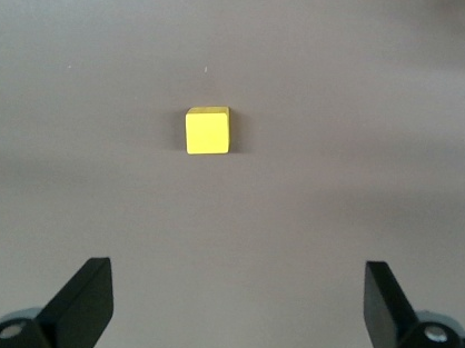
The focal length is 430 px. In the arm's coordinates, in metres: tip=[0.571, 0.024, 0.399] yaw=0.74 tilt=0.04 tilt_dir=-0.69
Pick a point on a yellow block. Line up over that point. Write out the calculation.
Yellow block: pixel (207, 123)
Going straight down, the gripper lands at: (257, 113)
Gap right in the picture: about -0.059 m
Gap up in the picture: about -0.004 m
Picture right, in the arm's axes = (cos(yaw), sin(yaw)) = (cos(0.74), sin(0.74)) = (0.738, 0.674)
Picture up, in the arm's axes = (-sin(yaw), cos(yaw)) = (-0.674, 0.738)
Move = gap right * picture right + gap up * picture up = -0.059 * (0.738, 0.674) + (-0.004) * (-0.674, 0.738) = (-0.041, -0.043) m
New position = tip + move = (0.571, 0.024) + (-0.041, -0.043) = (0.530, -0.019) m
Length of the move = sqrt((-0.041)^2 + (-0.043)^2) = 0.059 m
Lined up to begin with (within 0.02 m)? 0.059 >= 0.02, so no
